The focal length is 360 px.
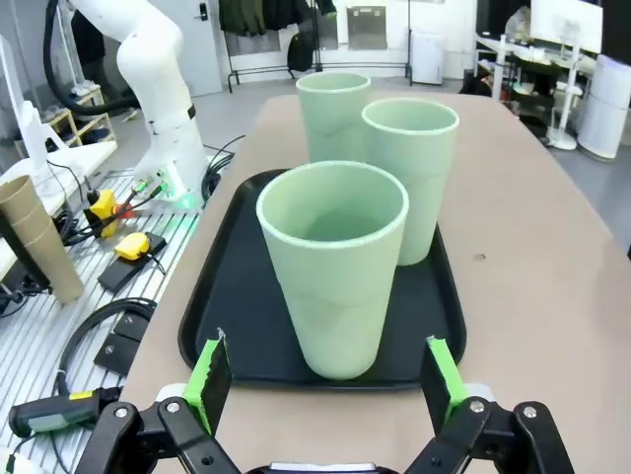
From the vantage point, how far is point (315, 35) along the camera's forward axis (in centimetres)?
336.9

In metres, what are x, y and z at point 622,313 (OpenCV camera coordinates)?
(0.341, 0.075, 0.295)

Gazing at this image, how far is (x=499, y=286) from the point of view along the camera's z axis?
34.7cm

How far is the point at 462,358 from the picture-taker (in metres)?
0.290

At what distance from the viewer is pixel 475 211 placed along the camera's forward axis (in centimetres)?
44.5

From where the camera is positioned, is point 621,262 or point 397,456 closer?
point 397,456

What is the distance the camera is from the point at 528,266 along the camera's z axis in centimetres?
36.4

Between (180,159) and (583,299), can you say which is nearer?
(583,299)

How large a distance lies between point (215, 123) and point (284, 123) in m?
2.587

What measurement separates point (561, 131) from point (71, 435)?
10.761ft

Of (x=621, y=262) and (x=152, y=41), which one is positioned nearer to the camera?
(x=621, y=262)

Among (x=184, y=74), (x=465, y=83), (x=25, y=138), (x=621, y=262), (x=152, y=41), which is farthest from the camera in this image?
(x=184, y=74)

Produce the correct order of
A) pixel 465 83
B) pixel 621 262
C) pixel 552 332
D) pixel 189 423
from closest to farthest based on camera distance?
pixel 189 423, pixel 552 332, pixel 621 262, pixel 465 83

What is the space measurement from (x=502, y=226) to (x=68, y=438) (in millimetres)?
669

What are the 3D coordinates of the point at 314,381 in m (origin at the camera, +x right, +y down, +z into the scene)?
(-0.005, 0.111, 0.280)

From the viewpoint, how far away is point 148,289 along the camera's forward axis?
57.5 centimetres

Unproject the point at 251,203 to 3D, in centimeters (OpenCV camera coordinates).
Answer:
(-9.4, -5.9, 48.6)

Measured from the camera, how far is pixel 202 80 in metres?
3.630

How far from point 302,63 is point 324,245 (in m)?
3.868

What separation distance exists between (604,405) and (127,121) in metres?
4.378

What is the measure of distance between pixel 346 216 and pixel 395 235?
7.5cm

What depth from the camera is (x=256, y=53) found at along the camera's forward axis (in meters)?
3.670

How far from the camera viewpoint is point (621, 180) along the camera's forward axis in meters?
2.005
